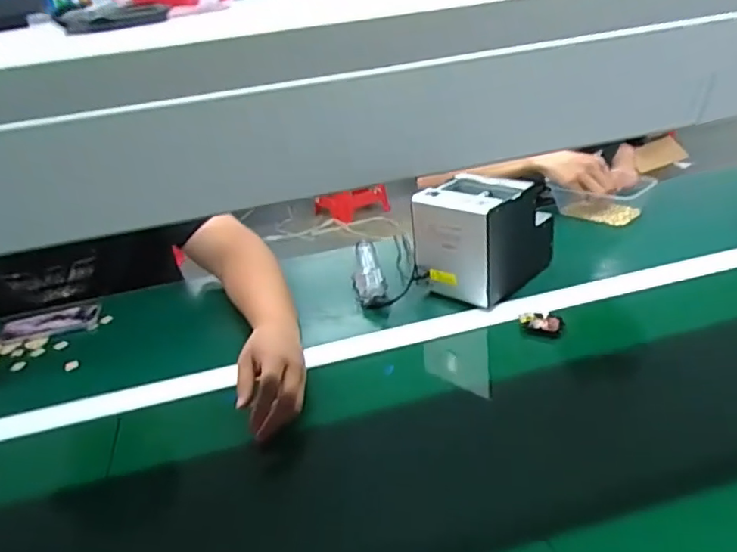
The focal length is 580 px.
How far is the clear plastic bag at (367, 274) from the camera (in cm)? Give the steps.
Edges: (357, 242), (378, 306)
Real size ≈ 10.6 cm
Size in pixels = √((378 - 357)² + (306 - 242)²) = 67 px
Depth = focal length × real size / size in pixels = 580 × 10.6 / 67 = 91.8 cm
